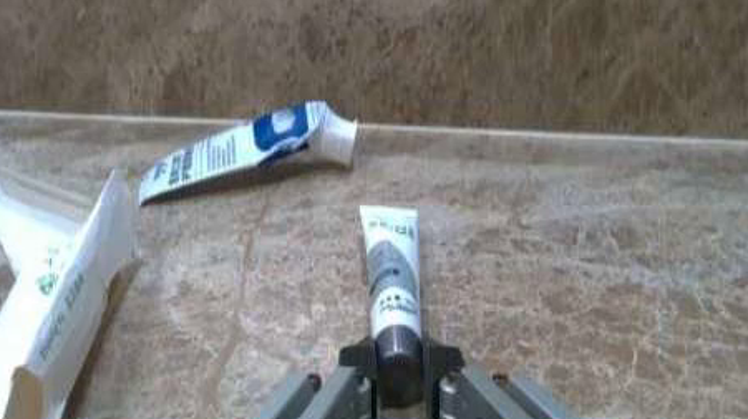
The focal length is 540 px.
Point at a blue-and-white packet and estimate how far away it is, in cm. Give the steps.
Location: (247, 146)
Endpoints: (153, 165), (357, 129)
Span in the image = √((357 − 153)² + (165 − 129)²) = 207 px
Physical span ≈ 14.5 cm
Distance from the camera = focal length × physical span / span in the image = 540 × 14.5 / 207 = 37.8 cm
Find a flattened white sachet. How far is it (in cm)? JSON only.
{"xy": [34, 343], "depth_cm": 18.4}
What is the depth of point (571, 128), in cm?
42.7
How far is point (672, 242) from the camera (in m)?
0.307
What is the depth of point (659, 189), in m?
0.356
